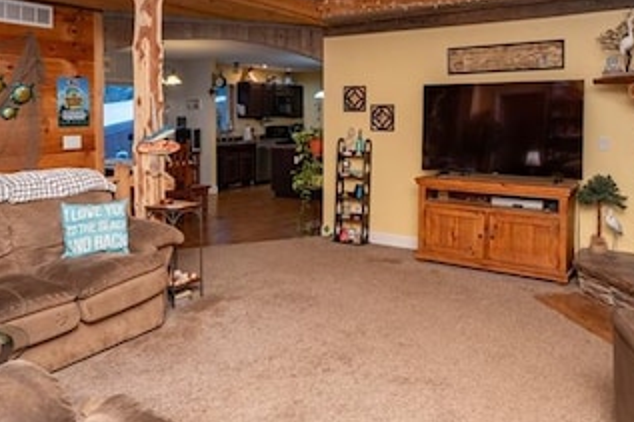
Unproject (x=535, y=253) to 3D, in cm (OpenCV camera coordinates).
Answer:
(192, 34, 466)

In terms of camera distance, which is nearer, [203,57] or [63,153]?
[63,153]

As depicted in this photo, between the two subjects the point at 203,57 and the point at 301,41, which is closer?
the point at 301,41

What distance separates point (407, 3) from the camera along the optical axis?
498cm

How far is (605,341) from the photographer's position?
3.43 metres

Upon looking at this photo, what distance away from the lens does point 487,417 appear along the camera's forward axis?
105 inches

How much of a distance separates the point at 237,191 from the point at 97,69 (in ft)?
16.1

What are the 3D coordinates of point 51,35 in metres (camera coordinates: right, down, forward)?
(-2.41, -1.62, 4.77)

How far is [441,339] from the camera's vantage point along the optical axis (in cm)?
351

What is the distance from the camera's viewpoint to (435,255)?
5.23 meters

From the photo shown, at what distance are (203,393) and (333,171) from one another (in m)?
3.78

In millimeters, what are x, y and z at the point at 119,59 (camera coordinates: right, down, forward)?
(-2919, -2288, 7782)

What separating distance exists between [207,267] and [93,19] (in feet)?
8.63

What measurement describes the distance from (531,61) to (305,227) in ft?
11.0

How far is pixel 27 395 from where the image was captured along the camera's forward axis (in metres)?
1.73

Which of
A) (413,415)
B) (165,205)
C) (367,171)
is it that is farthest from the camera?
(367,171)

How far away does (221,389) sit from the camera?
9.71ft

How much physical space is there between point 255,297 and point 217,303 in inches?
11.7

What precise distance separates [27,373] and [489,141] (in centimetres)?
418

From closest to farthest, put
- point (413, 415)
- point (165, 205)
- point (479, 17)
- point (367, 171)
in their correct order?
point (413, 415)
point (165, 205)
point (479, 17)
point (367, 171)

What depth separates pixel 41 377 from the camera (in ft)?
6.04

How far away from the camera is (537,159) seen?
4721 millimetres

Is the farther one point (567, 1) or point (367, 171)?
point (367, 171)
